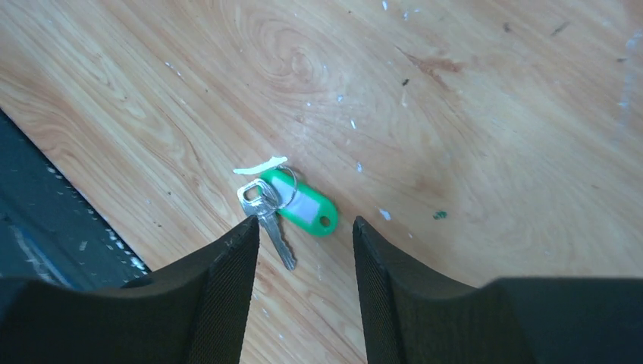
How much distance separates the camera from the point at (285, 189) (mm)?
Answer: 171mm
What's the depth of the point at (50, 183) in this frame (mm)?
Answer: 238mm
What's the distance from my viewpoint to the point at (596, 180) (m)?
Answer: 0.130m
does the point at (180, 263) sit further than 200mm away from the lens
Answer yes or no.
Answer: no
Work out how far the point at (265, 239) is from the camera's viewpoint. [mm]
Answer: 185mm
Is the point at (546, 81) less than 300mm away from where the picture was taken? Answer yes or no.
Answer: yes
